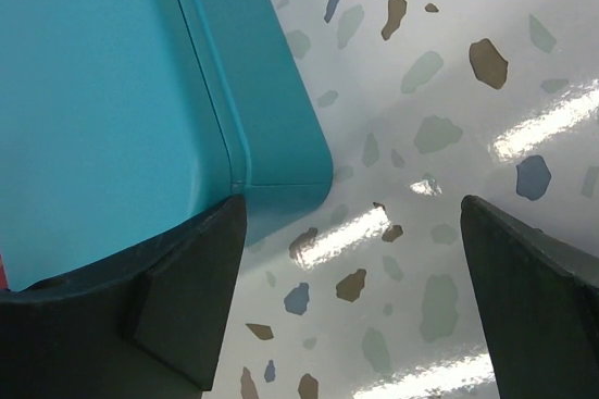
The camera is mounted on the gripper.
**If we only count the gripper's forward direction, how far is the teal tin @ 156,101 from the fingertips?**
28 mm

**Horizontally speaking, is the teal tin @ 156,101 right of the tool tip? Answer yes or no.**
no

